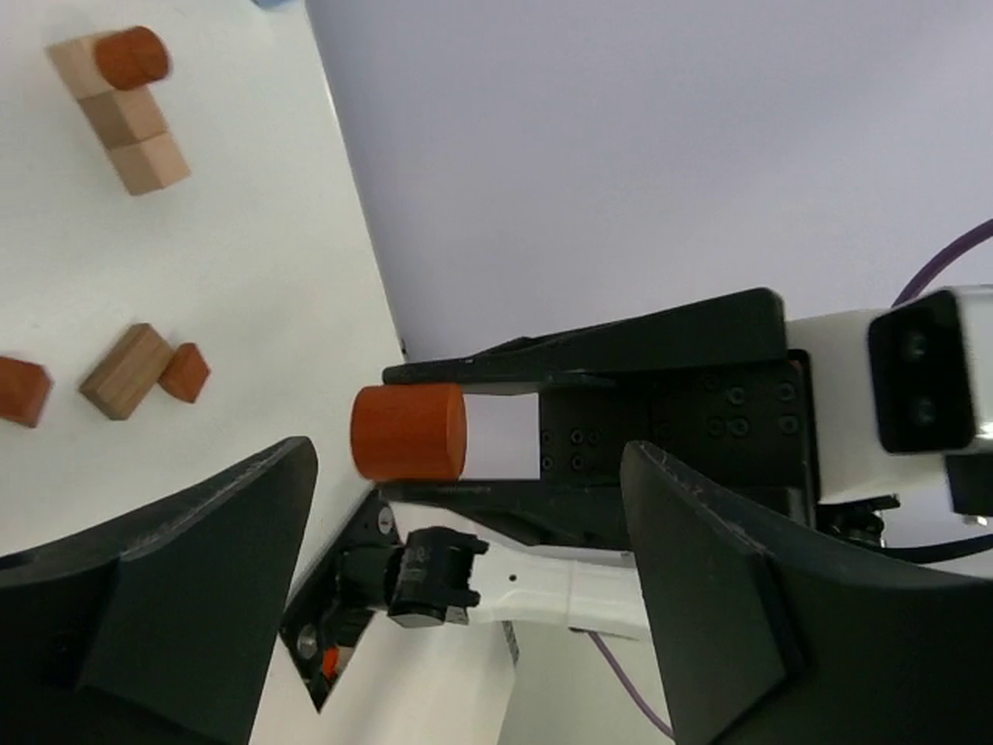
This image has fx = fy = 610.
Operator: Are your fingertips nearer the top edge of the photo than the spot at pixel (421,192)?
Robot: No.
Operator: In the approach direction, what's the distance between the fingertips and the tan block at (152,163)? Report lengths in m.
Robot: I'd say 0.264 meters.
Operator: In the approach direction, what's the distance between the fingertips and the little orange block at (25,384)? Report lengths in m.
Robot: I'd say 0.116 meters.
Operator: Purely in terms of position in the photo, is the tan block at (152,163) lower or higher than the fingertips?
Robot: The tan block at (152,163) is higher in the photo.
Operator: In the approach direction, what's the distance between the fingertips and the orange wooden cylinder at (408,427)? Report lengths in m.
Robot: I'd say 0.014 meters.
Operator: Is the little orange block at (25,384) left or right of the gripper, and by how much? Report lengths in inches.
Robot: Around 9.4 inches left.
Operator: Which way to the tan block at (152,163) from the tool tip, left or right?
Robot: Should be left.
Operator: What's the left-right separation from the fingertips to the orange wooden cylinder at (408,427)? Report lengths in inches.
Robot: About 0.7 inches left, I think.
